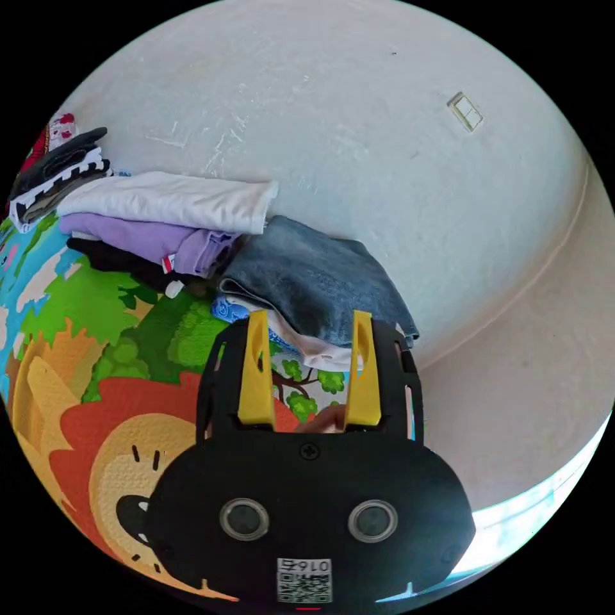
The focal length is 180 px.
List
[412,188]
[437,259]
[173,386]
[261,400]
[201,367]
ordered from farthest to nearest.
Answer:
[437,259] > [412,188] > [201,367] > [173,386] > [261,400]

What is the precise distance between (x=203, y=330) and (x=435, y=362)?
1418 millimetres

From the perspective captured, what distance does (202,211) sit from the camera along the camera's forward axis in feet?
0.63

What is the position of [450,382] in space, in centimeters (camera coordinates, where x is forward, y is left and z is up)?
(95.0, -95.5, -48.0)

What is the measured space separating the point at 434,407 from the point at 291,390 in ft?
4.14

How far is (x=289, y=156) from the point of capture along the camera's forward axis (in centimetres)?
35.7

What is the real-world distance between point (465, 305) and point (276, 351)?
0.97 m

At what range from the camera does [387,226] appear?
1.604 feet

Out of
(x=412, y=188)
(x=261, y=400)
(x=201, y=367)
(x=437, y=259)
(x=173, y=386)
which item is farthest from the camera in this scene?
(x=437, y=259)

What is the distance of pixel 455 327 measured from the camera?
34.12 inches

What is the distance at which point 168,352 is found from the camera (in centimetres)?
19.4

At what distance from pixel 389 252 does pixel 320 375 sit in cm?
47.0

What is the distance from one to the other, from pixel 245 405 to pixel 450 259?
0.79 m

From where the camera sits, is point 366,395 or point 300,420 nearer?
point 366,395

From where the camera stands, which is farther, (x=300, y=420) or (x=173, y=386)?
(x=300, y=420)

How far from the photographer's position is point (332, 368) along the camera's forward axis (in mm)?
302

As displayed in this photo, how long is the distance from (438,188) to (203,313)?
2.224 feet

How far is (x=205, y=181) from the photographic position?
0.926 feet

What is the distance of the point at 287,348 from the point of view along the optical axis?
1.010 ft

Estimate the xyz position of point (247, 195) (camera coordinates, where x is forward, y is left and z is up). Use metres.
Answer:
(0.260, 0.106, 0.200)

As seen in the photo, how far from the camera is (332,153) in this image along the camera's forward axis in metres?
0.35

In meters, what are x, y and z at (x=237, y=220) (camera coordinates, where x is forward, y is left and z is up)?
(0.208, 0.095, 0.120)

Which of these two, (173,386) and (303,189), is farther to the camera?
(303,189)
